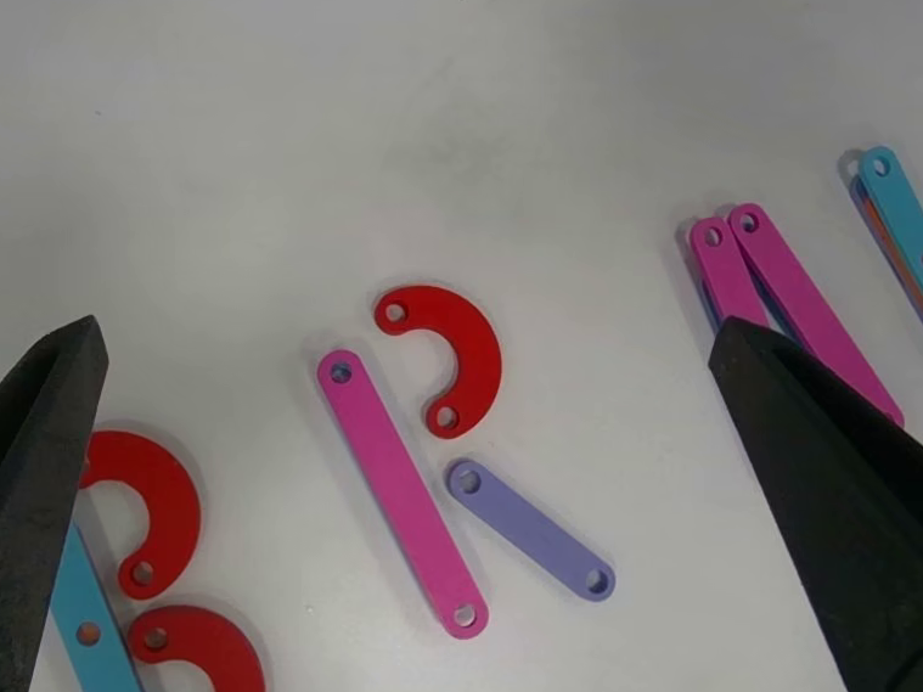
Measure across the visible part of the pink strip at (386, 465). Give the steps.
Physical span ≈ 13.1 cm
Endpoints: (329, 354), (473, 635)
Span in pixels = √((473 − 329)² + (635 − 354)²) = 316 px
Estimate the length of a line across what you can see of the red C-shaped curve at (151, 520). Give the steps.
Physical span ≈ 6.5 cm
Endpoints: (114, 430), (175, 579)
Span in pixels = √((175 − 114)² + (579 − 430)²) = 161 px
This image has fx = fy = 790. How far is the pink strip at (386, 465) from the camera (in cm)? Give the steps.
Depth = focal length × physical span / span in pixels = 790 × 13.1 / 316 = 32.8 cm
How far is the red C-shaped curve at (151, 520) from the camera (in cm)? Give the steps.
Depth = focal length × physical span / span in pixels = 790 × 6.5 / 161 = 31.9 cm
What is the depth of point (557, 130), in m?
0.368
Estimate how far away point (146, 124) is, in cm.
34.5
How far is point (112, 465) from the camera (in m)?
0.320
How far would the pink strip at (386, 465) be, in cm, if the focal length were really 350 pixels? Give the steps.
Depth = focal length × physical span / span in pixels = 350 × 13.1 / 316 = 14.5 cm
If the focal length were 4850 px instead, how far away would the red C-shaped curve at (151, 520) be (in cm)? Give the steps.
Depth = focal length × physical span / span in pixels = 4850 × 6.5 / 161 = 195.8 cm
